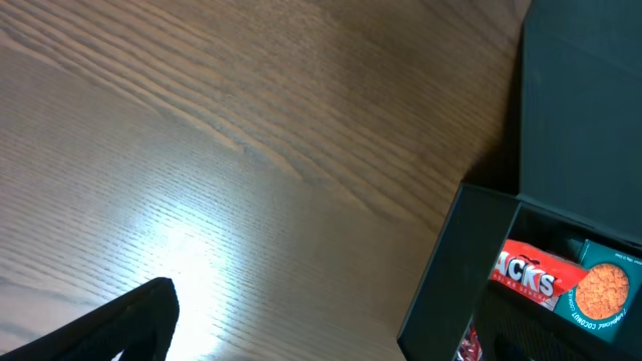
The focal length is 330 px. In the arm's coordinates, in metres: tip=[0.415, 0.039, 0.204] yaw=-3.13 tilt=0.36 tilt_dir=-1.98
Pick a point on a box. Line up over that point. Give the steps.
Box: at (558, 182)
Spot straight below the gripper: (286, 188)
Offset right in the picture ≈ 0.214 m
Offset up in the picture ≈ 0.014 m
Picture right, in the arm's axes = (cos(yaw), sin(yaw)) = (cos(-3.13), sin(-3.13)) = (-1.000, -0.012)
Picture up, in the arm's axes = (-sin(yaw), cos(yaw)) = (0.012, -1.000)
Move = offset right · picture right + offset up · picture up = 0.214 · (-1.000, -0.012) + 0.014 · (0.012, -1.000) = (-0.214, -0.017) m
Goal = tip + move = (0.415, 0.039) + (-0.214, -0.017) = (0.201, 0.022) m
Distance to move = √((-0.214)² + (-0.017)²) = 0.215 m
Lined up already (within 0.02 m)? 0.215 ≥ 0.02, so no
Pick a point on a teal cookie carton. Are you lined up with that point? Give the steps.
Teal cookie carton: at (594, 305)
Spot straight below the gripper: (286, 188)
Offset right in the picture ≈ 0.289 m
Offset up in the picture ≈ -0.108 m
Picture right, in the arm's axes = (cos(yaw), sin(yaw)) = (cos(-3.13), sin(-3.13)) = (-1.000, -0.012)
Picture up, in the arm's axes = (-sin(yaw), cos(yaw)) = (0.012, -1.000)
Move = offset right · picture right + offset up · picture up = 0.289 · (-1.000, -0.012) + (-0.108) · (0.012, -1.000) = (-0.290, 0.105) m
Goal = tip + move = (0.415, 0.039) + (-0.290, 0.105) = (0.125, 0.144) m
Distance to move = √((-0.290)² + 0.105²) = 0.308 m
Lined up (within 0.02 m)? 0.308 ≥ 0.02, so no
